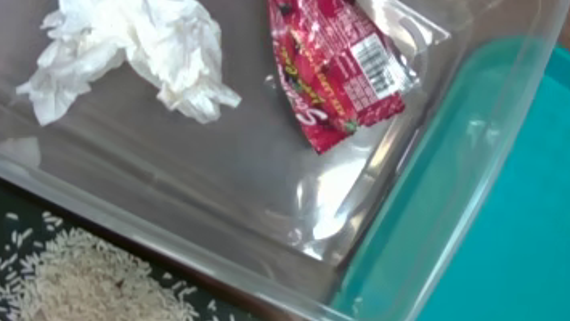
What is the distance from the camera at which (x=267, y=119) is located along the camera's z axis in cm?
31.2

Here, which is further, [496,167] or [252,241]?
[252,241]

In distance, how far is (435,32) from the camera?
0.314 meters

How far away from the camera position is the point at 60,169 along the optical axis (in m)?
0.301

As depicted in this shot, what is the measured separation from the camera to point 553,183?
1.059ft

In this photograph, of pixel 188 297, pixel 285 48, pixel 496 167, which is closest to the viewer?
pixel 496 167

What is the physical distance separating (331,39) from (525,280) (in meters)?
0.198

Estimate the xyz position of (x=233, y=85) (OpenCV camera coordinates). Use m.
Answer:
(-0.029, -0.043, 0.311)

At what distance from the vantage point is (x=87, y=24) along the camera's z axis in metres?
0.252

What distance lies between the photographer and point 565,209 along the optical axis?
0.323m

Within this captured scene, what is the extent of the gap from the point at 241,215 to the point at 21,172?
131 millimetres

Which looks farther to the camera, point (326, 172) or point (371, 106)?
point (326, 172)

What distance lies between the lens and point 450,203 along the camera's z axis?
222 millimetres

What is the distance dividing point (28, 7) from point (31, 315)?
0.172m

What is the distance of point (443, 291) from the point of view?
319mm

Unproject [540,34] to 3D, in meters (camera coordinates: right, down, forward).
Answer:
(0.110, -0.054, 0.215)

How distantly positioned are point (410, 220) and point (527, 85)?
0.339 feet

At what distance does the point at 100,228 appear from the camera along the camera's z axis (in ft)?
1.006

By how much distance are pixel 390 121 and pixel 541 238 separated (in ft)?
0.418

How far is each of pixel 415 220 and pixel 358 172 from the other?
0.171 ft

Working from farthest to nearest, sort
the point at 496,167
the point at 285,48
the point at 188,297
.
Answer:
1. the point at 188,297
2. the point at 285,48
3. the point at 496,167

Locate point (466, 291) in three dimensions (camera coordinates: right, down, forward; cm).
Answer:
(11.6, 8.4, 32.0)
